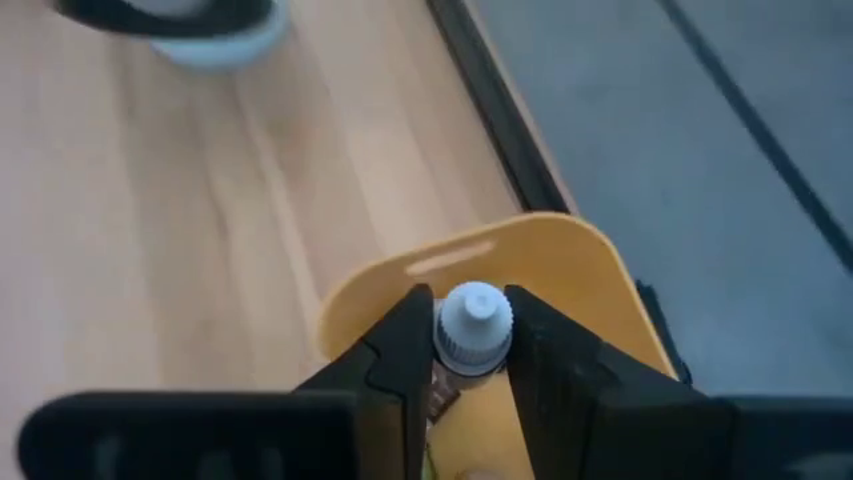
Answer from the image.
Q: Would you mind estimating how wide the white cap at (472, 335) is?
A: Measured across, the white cap at (472, 335) comes to 15 millimeters.
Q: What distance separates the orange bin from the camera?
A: The orange bin has a depth from the camera of 241 millimeters.
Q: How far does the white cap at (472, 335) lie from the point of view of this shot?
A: The white cap at (472, 335) appears at a camera distance of 83 millimeters.
